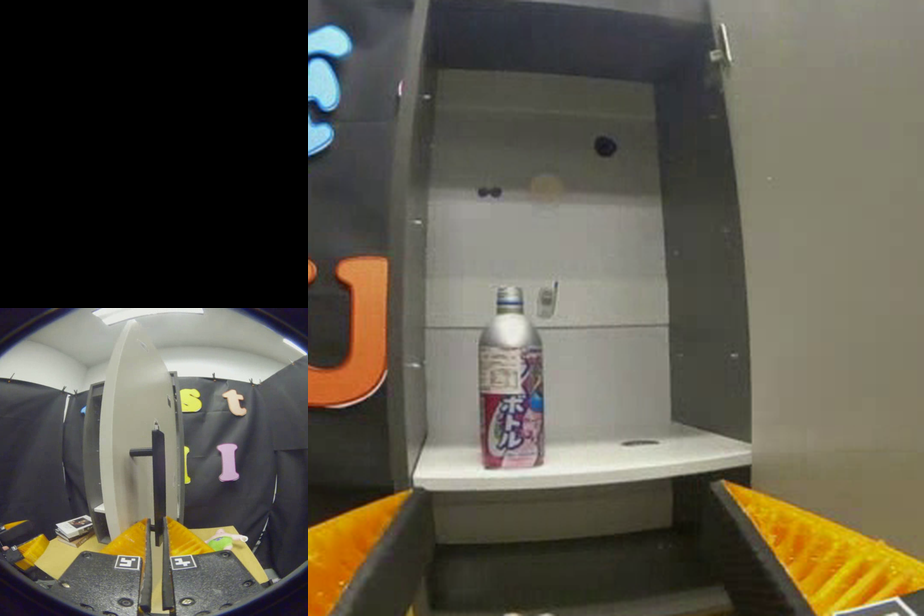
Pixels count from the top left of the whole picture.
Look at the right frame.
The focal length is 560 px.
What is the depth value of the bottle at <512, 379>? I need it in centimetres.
49.3 centimetres

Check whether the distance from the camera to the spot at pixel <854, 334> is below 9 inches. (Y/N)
N

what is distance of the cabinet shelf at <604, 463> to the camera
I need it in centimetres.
50.4 centimetres

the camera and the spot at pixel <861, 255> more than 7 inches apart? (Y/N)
Y

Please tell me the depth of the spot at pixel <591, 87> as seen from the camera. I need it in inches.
31.6 inches

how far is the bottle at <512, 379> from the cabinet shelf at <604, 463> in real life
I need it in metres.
0.127 metres

